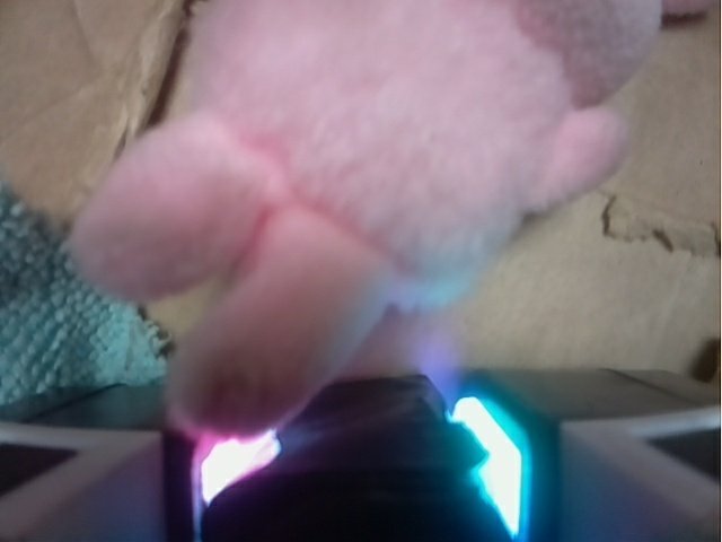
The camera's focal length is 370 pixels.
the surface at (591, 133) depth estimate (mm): 44
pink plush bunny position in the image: (384, 146)
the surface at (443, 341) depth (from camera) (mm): 63
